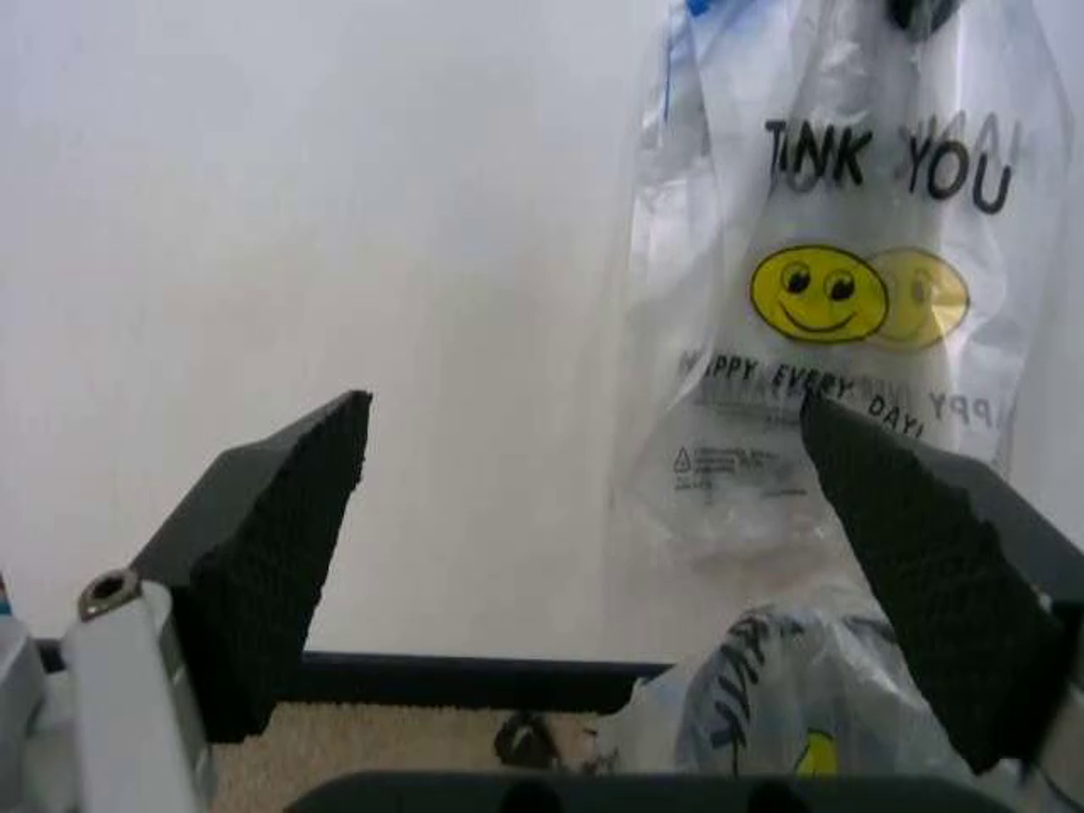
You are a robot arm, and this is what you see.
Could you estimate how far the yellow smiley at (x=815, y=292) is from the camera, in cm? Answer in JSON. Answer: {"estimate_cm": 44.9}
Could you estimate how far the smiley bag at (x=890, y=139) is from the camera, in cm? Answer in JSON. Answer: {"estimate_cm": 40.8}
Need to know how long the yellow smiley at (x=815, y=292) is before moving on. In cm, please. Answer in JSON. Answer: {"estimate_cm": 10.3}
